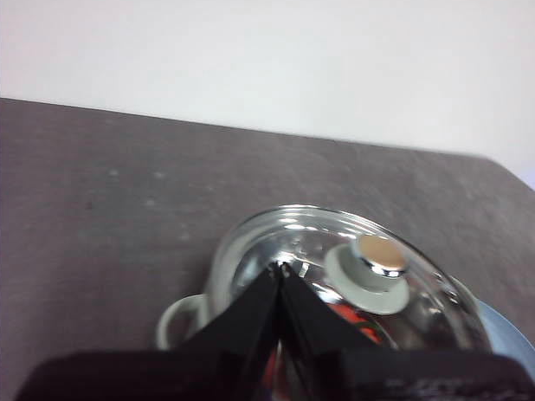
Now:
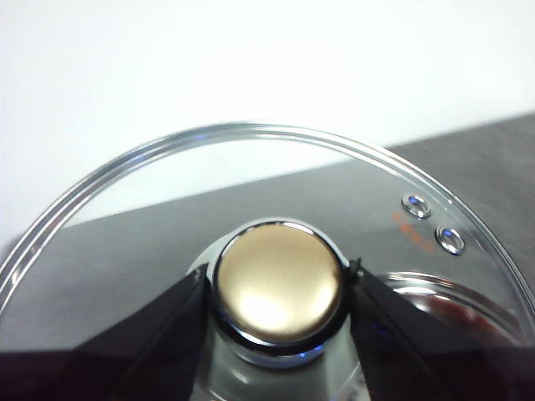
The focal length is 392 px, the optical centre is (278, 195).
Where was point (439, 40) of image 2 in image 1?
[400, 48]
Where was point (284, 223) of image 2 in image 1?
moved
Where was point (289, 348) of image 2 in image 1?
moved
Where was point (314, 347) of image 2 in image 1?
moved
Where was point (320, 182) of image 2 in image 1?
[254, 143]
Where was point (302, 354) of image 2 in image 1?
moved
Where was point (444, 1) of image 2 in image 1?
[417, 13]
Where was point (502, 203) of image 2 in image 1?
[412, 209]
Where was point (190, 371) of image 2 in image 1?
on the gripper
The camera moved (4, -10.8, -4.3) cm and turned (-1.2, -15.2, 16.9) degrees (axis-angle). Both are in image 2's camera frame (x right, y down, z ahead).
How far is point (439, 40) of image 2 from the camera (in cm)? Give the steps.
Same point in image 1: (400, 48)
Lens distortion: small
Corrected for the turn = (400, 48) rotated by (1.2, 15.2, -16.9) degrees = (469, -28)
Parallax in y = -28 - 40 = -68 px
Pixels from centre = -28 - 195 = -223 px
Depth = (focal length * move down - pixels from centre * move ahead) / parallax = (392 * (-10.8) - (-223) * (-4.3)) / (-68) = (-4233.6 - 958.9) / (-68) = -5192.5 / (-68) = 76.4 cm
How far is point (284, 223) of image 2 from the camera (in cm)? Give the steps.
Same point in image 1: it moved, so can't triangulate
Estimated depth: about 12.7 cm
